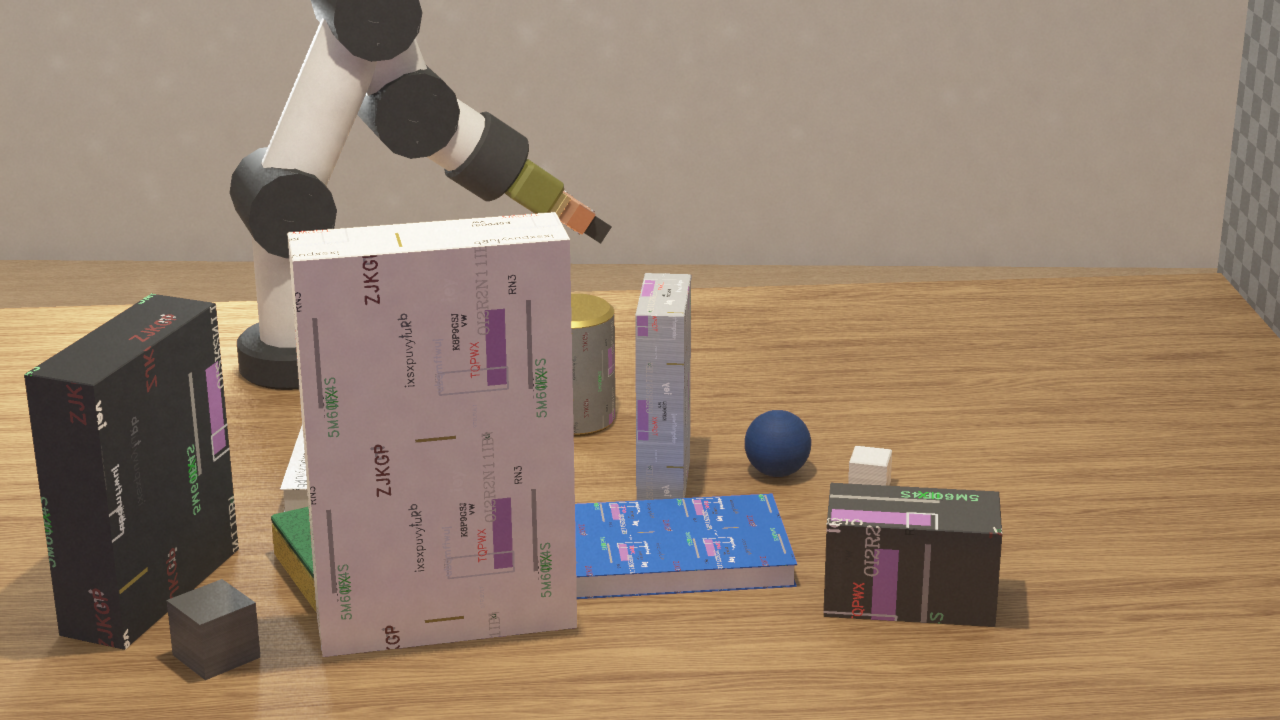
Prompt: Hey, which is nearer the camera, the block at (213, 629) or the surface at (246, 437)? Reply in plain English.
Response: Going with the block at (213, 629).

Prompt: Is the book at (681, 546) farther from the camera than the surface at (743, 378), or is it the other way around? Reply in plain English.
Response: the surface at (743, 378)

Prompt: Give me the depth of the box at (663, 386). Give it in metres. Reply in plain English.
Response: 1.66 m.

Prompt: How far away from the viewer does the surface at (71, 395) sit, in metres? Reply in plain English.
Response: Its depth is about 1.43 m.

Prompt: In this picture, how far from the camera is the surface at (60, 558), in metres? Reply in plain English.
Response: 1.50 m from the camera.

